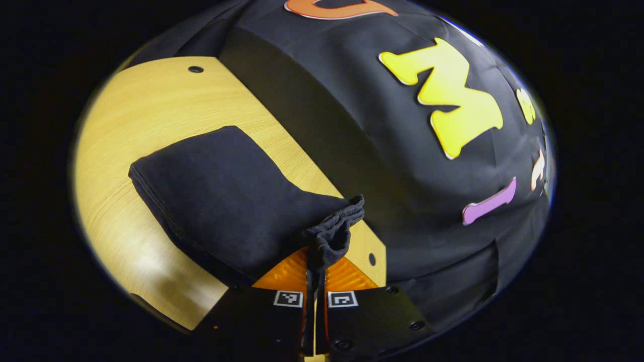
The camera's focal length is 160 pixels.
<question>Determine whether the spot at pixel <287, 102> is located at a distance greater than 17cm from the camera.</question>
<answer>yes</answer>
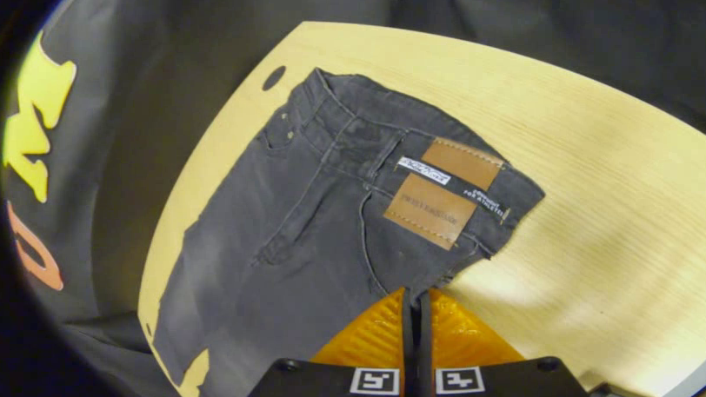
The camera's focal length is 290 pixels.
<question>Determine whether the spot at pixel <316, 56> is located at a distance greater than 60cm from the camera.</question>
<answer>no</answer>
